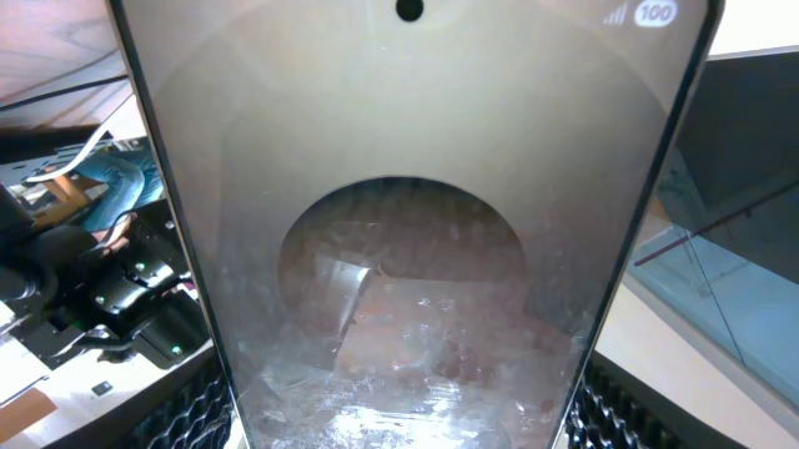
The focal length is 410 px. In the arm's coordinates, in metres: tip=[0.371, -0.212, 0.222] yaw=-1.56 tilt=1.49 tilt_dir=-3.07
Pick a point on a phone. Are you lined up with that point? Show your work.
Phone: at (412, 144)
Going straight down, the gripper lands at: (398, 368)
Gap right in the picture ≈ 0.032 m
Gap up in the picture ≈ 0.011 m
Picture right, in the arm's axes = (cos(yaw), sin(yaw)) = (cos(-1.56), sin(-1.56)) = (0.011, -1.000)
Picture up, in the arm's axes = (-sin(yaw), cos(yaw)) = (1.000, 0.011)
Move = gap right × picture right + gap up × picture up = 0.032 × (0.011, -1.000) + 0.011 × (1.000, 0.011) = (0.011, -0.032) m
Goal = tip + move = (0.371, -0.212) + (0.011, -0.032) = (0.382, -0.244) m
Distance to move = √(0.011² + (-0.032)²) = 0.034 m
Lined up (within 0.02 m)? 0.034 ≥ 0.02, so no
